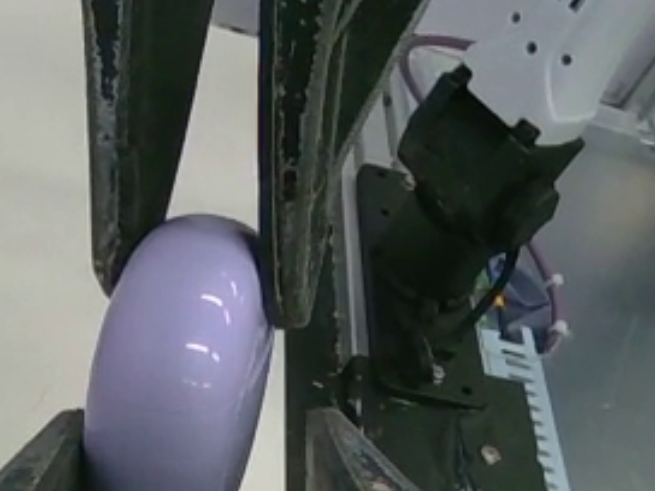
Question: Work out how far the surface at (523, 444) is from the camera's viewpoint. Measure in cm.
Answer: 55.5 centimetres

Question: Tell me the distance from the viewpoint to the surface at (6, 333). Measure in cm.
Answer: 47.1 centimetres

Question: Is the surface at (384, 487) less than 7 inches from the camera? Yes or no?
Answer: yes

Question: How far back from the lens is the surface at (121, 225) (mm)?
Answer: 128 millimetres

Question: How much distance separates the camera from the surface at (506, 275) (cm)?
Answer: 57.7 centimetres

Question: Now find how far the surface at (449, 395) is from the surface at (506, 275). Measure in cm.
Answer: 8.2 centimetres

